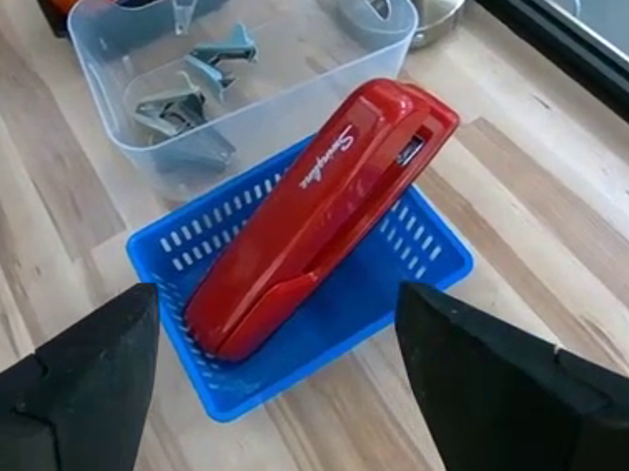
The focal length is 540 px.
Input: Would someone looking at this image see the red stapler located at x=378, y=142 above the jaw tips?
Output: Yes.
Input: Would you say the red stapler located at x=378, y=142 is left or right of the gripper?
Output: Going by the photo, right.
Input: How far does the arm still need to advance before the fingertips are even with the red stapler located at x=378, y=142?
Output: 0.132 meters in the pointing direction.
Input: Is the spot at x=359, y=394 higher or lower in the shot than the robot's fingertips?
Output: In the shot, the spot at x=359, y=394 appears lower than the robot's fingertips.
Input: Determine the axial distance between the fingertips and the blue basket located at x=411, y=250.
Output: 0.187 meters in the pointing direction.
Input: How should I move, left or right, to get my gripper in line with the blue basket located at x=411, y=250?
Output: Looks like right.
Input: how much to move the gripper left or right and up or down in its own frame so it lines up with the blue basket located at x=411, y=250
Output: Move the gripper 0.090 meters right and 0.076 meters down.
